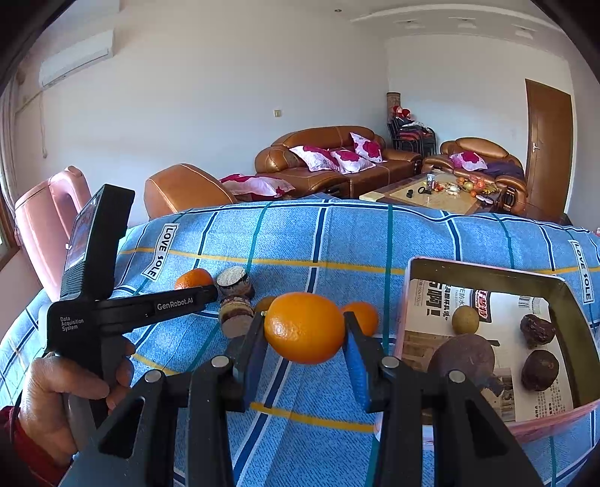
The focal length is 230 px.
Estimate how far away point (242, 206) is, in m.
0.31
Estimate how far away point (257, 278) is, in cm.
25.8
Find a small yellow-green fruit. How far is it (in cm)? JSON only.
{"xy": [465, 319], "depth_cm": 15.3}
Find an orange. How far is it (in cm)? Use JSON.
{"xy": [305, 328], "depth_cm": 9.7}
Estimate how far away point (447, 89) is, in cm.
245.2
